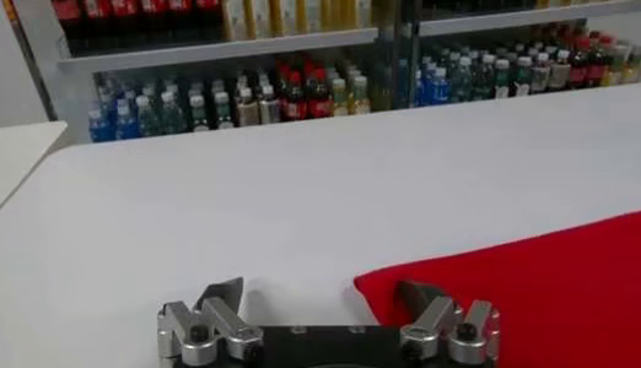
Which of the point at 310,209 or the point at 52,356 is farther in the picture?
the point at 310,209

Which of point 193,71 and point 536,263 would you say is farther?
point 193,71

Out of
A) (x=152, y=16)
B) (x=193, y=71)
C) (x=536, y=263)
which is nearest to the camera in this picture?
(x=536, y=263)

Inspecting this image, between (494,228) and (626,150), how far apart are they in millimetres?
181

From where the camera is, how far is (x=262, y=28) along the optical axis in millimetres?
1138

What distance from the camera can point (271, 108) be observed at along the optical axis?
1232mm

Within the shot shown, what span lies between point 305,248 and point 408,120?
224mm

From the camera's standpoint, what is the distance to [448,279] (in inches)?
9.37

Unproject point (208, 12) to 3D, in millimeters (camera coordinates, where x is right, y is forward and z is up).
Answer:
(-309, 1096, 468)

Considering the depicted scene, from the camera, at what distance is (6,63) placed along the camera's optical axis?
1.541 m

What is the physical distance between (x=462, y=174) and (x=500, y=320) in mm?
149

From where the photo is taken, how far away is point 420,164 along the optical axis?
0.352 meters

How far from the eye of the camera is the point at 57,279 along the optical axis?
0.799 ft

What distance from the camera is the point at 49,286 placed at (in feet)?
0.782

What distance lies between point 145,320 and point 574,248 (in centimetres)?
25.9

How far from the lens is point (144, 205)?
31.2 cm

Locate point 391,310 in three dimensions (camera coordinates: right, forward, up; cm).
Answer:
(4.0, 23.2, -7.2)

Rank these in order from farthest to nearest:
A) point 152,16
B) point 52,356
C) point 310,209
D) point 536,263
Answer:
point 152,16 → point 310,209 → point 536,263 → point 52,356

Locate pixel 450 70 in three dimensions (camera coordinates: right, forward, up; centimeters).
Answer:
(42.1, 135.8, 37.1)

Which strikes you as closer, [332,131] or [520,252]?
[520,252]

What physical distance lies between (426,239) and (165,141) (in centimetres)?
28.1

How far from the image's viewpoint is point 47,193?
1.081ft

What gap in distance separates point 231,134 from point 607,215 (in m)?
0.326
